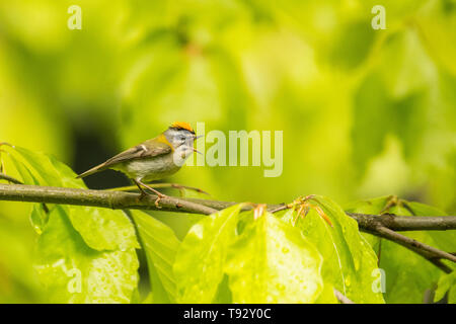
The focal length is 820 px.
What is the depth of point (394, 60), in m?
0.66
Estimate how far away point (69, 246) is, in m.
0.54
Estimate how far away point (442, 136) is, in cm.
65.6
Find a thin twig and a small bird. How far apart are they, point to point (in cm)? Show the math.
Thin twig: at (158, 186), depth ~ 54.1 cm
Small bird: at (153, 157), depth ~ 57.0 cm
Gap across the image ~ 2.0 cm
Depth gap = 57.0 - 54.1 = 2.9 cm
Straight-line distance = sqrt(gap across the image**2 + depth gap**2) = sqrt(2.0**2 + 2.9**2) = 3.5 cm
